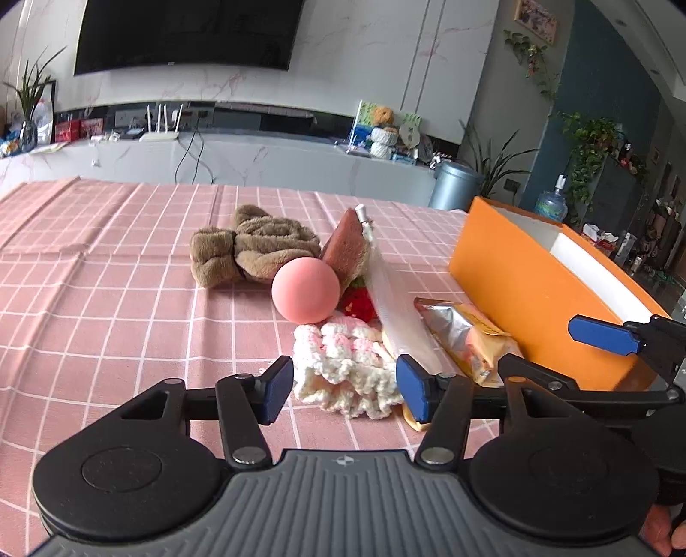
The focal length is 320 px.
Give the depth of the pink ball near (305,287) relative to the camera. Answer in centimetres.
23.7 cm.
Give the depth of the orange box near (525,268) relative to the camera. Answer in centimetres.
29.9 cm.
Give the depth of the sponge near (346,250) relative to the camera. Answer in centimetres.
27.1 cm.
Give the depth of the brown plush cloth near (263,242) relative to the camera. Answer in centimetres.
28.3 cm.
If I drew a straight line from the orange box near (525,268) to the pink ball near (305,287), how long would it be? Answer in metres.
0.229 m.
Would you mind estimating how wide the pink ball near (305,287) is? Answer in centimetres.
5.4 cm.
